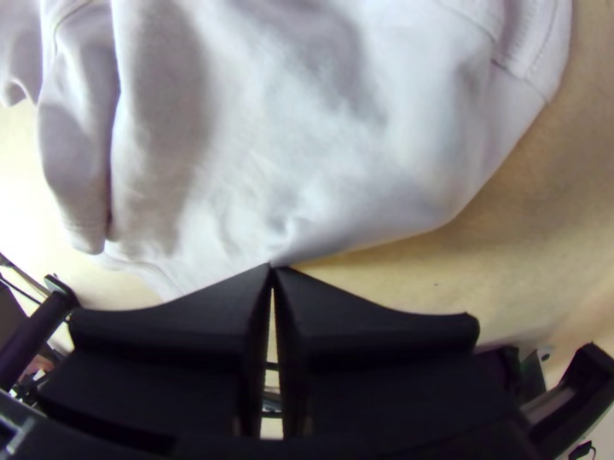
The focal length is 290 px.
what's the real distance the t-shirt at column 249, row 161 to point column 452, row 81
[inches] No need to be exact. About 3 in apart.
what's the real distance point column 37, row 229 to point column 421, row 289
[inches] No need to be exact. About 10 in apart.
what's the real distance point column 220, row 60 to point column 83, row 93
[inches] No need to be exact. About 2 in apart.
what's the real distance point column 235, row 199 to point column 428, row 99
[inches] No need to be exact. About 3 in apart.
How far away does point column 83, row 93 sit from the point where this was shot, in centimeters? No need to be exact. Close to 6 cm.
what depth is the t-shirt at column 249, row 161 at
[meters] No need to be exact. The camera is 0.09 m from the t-shirt at column 249, row 161.
